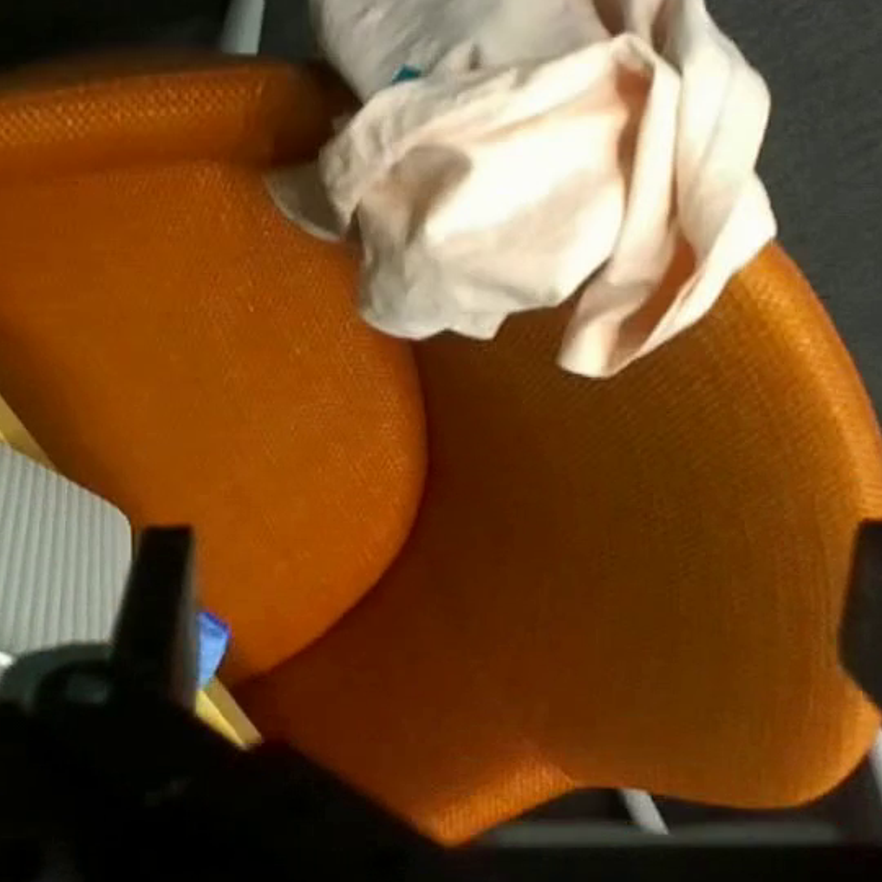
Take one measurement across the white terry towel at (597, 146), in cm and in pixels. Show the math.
Actual size ≈ 15.7 cm
Edges: (365, 102), (757, 177)
Size in the image = √((757 − 365)² + (177 − 102)²) = 399 px
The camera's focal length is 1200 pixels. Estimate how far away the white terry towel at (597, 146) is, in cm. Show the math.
Depth = focal length × actual size / size in the image = 1200 × 15.7 / 399 = 47.2 cm
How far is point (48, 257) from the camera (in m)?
0.85
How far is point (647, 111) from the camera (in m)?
0.46
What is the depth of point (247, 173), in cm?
83.6
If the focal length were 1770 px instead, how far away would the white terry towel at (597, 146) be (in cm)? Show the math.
Depth = focal length × actual size / size in the image = 1770 × 15.7 / 399 = 69.6 cm
